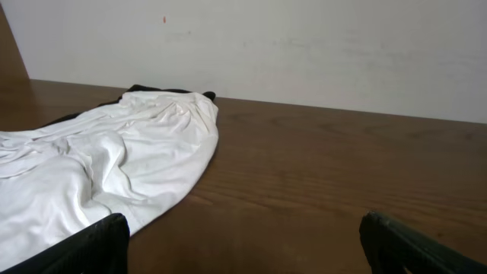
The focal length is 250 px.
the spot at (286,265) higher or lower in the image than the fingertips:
lower
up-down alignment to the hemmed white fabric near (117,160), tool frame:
103 mm down
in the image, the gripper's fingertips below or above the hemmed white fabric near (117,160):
below
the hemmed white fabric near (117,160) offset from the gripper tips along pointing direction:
214 mm
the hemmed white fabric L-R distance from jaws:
173 mm to the left
